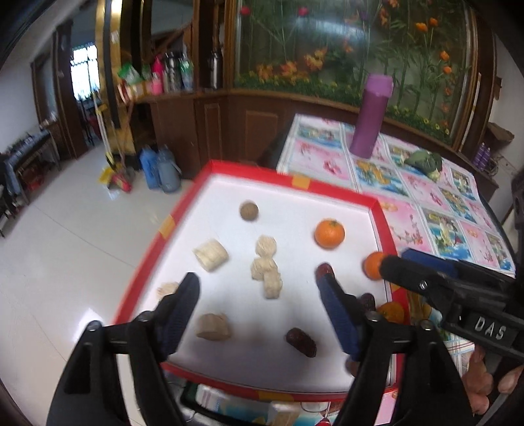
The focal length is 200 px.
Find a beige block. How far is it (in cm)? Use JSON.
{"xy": [272, 285], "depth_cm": 16.8}
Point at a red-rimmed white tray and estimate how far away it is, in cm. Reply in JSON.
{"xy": [327, 188], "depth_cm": 28.3}
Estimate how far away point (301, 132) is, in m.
0.503
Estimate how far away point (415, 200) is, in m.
0.340
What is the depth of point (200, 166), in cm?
151.3
